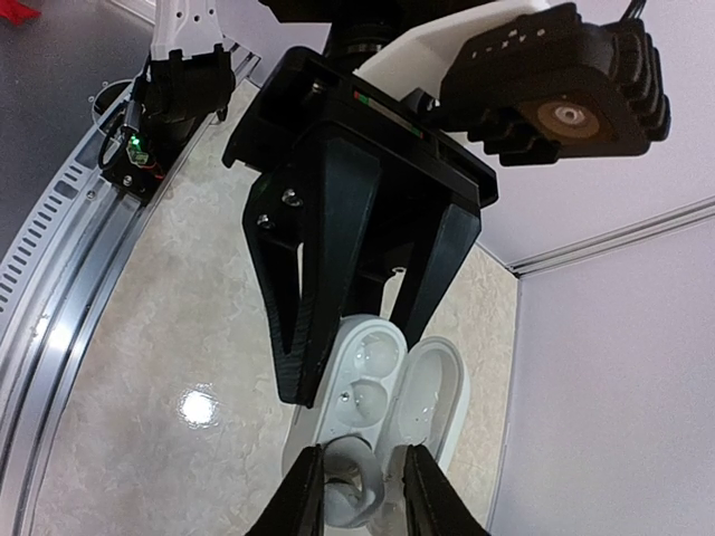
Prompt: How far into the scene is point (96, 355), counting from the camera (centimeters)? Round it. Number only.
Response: 32

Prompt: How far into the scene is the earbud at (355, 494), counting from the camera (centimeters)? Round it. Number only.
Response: 9

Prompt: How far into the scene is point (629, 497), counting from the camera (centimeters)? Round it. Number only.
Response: 43

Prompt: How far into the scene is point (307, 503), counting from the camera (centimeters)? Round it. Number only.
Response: 7

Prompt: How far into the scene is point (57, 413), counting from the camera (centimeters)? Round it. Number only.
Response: 28

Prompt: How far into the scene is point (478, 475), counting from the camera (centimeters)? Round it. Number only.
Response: 60

